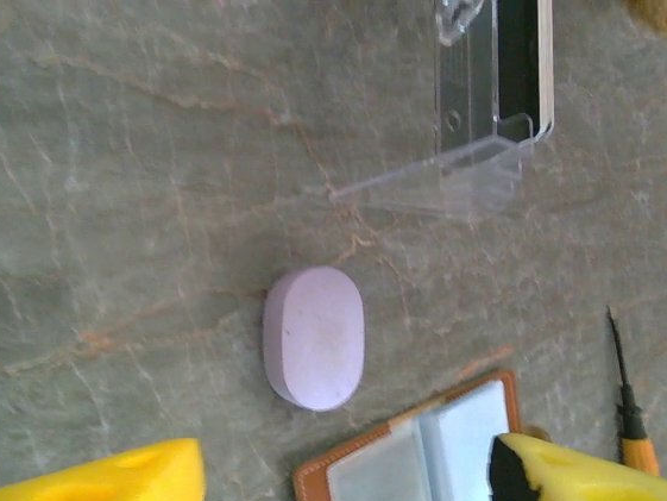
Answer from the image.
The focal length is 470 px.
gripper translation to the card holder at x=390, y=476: right by 1 inch, then down by 4 inches, then forward by 4 inches
